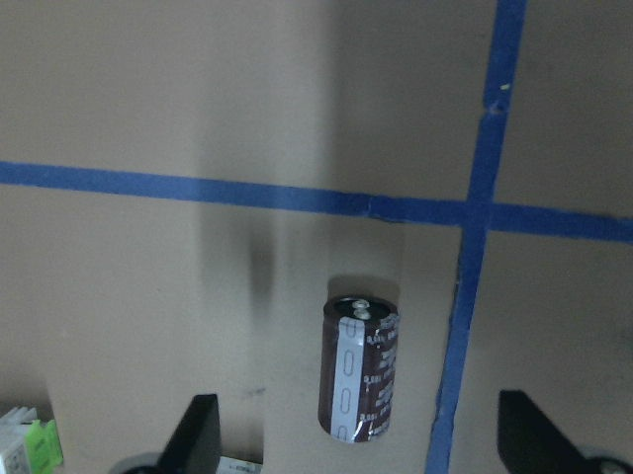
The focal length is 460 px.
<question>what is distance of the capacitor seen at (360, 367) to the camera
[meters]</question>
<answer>Close to 0.168 m.</answer>
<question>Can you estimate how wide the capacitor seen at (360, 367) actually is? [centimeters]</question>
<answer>I'd estimate 2.9 cm.</answer>
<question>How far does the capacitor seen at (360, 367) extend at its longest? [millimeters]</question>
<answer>Around 57 mm, longest side.</answer>
